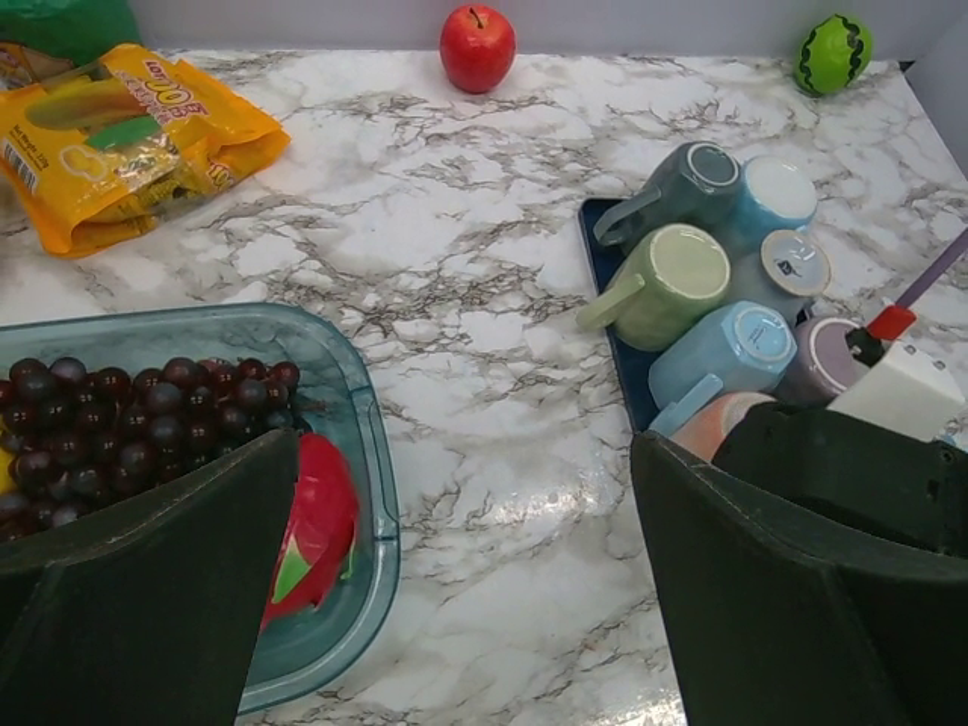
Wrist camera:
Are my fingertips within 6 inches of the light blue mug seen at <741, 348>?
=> no
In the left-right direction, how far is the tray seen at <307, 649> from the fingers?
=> left: 10.3 centimeters
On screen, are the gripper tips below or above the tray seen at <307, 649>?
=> above
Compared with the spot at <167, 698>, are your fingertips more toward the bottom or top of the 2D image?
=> top
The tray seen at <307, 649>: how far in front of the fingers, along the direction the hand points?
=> 1.8 centimeters
